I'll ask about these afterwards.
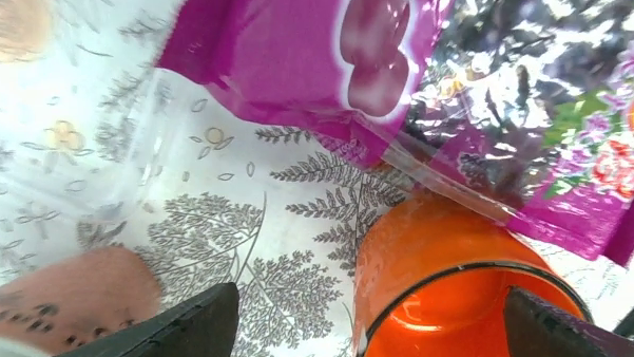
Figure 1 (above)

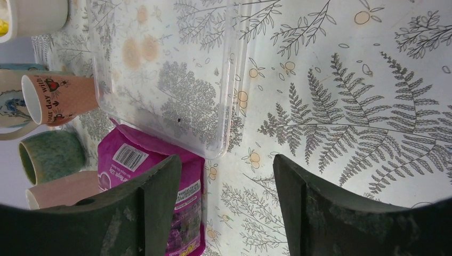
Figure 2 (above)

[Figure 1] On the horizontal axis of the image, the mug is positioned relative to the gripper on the right.
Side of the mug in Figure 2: left.
